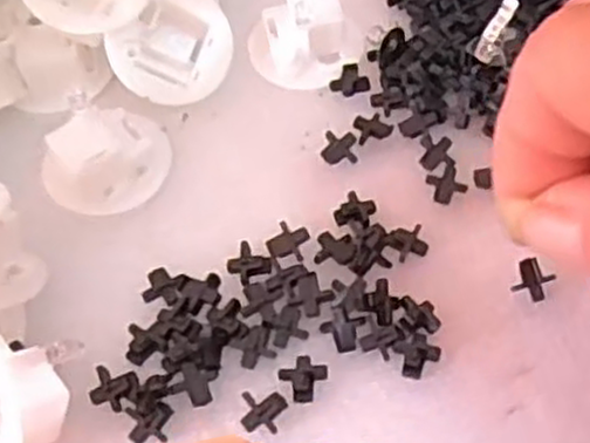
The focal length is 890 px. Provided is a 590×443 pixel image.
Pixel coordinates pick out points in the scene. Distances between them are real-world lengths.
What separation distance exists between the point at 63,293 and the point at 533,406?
4.51 inches

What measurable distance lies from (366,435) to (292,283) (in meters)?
0.04

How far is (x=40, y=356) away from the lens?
0.20 metres

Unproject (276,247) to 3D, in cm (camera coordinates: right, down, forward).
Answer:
(-0.4, 0.7, 22.3)

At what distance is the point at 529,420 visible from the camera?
0.643ft

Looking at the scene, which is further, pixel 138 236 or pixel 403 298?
pixel 138 236

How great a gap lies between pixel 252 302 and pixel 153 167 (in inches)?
1.97

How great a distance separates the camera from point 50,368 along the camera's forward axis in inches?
7.81

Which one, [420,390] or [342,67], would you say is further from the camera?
[342,67]

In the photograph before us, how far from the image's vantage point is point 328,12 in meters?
0.25

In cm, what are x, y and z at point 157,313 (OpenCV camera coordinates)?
(-3.2, 2.2, 21.6)

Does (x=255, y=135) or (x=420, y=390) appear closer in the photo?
(x=420, y=390)

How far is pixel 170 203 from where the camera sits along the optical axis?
23.6 cm

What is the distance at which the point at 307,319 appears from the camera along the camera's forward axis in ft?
0.69

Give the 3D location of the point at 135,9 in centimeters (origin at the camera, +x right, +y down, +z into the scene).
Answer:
(-4.2, -5.6, 24.1)

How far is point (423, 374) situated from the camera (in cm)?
20.3

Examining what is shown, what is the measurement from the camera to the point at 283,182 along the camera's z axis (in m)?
0.23

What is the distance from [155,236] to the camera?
0.23 metres

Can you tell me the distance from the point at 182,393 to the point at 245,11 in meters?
0.12

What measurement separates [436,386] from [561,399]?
2.9 centimetres
